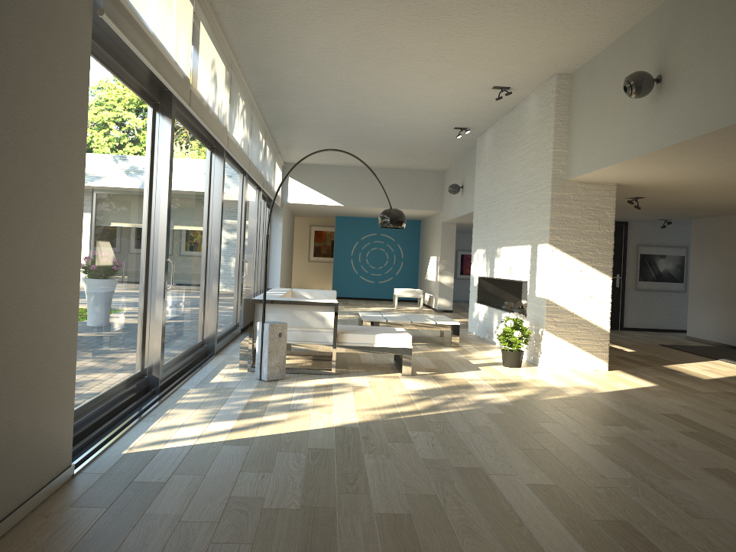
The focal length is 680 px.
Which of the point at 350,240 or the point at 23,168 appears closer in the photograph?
the point at 23,168

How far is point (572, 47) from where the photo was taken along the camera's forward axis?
241 inches

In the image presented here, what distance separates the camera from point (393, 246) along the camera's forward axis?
18.1 metres

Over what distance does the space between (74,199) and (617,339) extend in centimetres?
917

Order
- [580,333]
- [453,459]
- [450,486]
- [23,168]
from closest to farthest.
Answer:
[23,168], [450,486], [453,459], [580,333]

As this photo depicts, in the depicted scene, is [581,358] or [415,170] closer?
[581,358]

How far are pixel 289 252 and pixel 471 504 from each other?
14.7 m

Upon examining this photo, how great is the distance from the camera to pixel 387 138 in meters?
11.1

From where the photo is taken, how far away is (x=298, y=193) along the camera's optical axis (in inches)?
570

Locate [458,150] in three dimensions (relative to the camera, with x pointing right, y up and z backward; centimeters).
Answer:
(158, 221, -1185)

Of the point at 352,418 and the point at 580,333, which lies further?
the point at 580,333

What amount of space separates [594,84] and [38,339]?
5.40 metres

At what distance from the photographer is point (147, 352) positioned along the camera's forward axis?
4962 mm

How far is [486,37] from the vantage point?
19.5 ft

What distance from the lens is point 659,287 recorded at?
12199mm

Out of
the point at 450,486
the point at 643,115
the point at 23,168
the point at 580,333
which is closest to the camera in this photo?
the point at 23,168

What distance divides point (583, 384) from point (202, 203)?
394cm

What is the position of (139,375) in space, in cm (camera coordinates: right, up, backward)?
(-164, -71, -489)

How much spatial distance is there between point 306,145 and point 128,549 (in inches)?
406

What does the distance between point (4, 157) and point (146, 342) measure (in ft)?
9.40

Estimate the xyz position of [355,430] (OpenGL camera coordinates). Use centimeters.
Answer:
(-7, -93, -409)

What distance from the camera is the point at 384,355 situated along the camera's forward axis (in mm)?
7494

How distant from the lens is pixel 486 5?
206 inches
